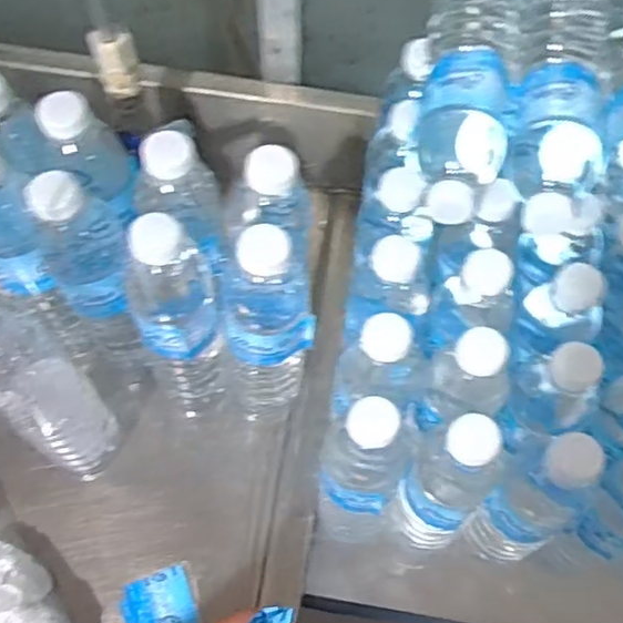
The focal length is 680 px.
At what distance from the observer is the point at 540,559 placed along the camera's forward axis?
562mm

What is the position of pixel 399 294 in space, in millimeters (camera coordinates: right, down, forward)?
(64, -6, 507)

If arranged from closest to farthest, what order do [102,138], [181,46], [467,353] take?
1. [467,353]
2. [102,138]
3. [181,46]

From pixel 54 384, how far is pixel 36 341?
3.3 centimetres

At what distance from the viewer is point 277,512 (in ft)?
1.798

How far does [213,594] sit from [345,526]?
0.129 m

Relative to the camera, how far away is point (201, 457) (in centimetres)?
58.6

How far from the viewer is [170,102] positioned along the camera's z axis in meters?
0.666

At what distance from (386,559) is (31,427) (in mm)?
309

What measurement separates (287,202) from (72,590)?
0.342 m

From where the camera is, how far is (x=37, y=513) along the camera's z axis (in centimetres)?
55.1

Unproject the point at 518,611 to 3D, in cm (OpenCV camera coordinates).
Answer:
(18.0, 26.3, 55.4)

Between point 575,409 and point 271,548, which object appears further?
point 271,548

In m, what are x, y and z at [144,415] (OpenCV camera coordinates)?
(-0.148, 0.097, 0.600)

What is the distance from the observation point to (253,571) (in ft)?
1.713

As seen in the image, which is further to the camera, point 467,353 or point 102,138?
point 102,138

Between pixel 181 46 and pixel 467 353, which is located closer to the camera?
pixel 467 353

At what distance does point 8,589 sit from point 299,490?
0.237 m

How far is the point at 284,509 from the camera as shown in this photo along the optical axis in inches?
21.59

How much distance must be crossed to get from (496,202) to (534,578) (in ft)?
1.030

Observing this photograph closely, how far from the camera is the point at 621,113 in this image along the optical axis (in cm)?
48.5

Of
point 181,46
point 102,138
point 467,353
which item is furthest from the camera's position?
point 181,46

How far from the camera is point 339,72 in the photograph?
67.2 cm
